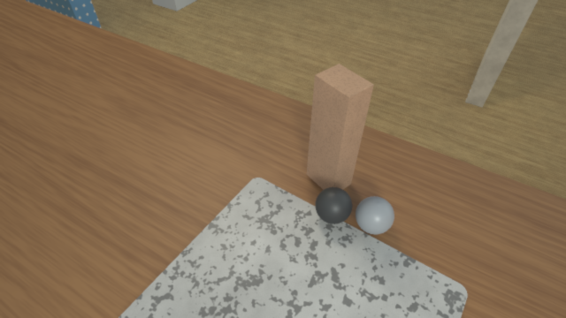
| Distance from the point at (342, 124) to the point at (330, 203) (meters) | 0.083 |
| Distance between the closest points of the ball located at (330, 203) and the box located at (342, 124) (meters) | 0.008 |
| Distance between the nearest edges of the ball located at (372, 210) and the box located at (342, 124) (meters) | 0.036 |
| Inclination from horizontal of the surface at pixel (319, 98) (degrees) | 90 |
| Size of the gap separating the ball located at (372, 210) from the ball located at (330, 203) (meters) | 0.004 |
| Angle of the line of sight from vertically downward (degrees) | 44 |
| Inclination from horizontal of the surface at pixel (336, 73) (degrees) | 0 |
